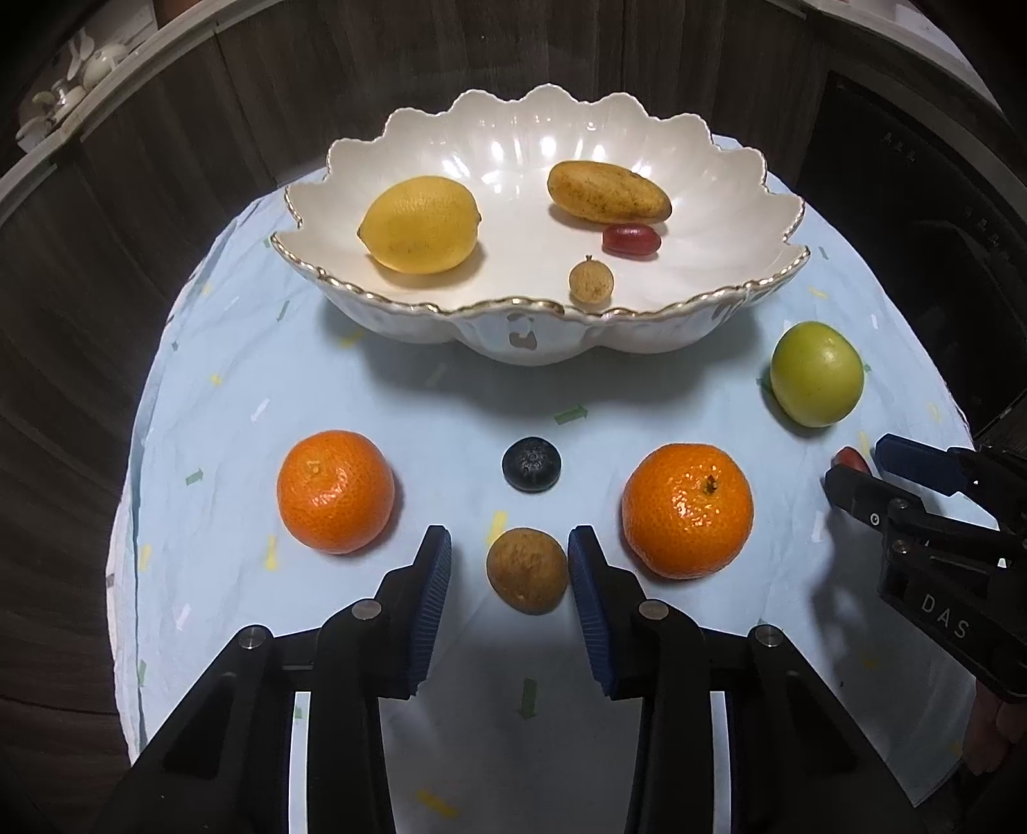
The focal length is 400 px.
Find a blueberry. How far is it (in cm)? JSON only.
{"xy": [533, 459], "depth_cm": 14.5}
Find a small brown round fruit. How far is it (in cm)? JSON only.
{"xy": [526, 566], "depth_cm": 11.5}
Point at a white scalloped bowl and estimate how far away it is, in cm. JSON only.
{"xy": [725, 253], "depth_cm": 18.4}
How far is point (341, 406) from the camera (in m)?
0.17
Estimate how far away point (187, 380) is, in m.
0.18
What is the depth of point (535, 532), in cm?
12.4
